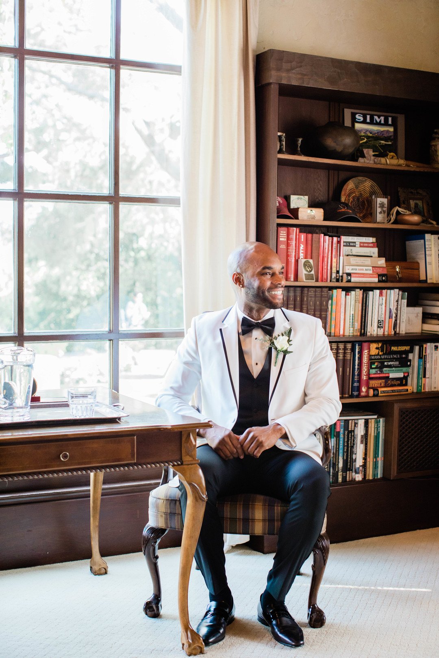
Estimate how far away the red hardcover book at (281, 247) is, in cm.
324.0
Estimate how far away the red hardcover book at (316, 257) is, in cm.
331.4
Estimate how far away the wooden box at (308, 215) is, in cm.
332.0
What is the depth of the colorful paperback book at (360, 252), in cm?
345.9
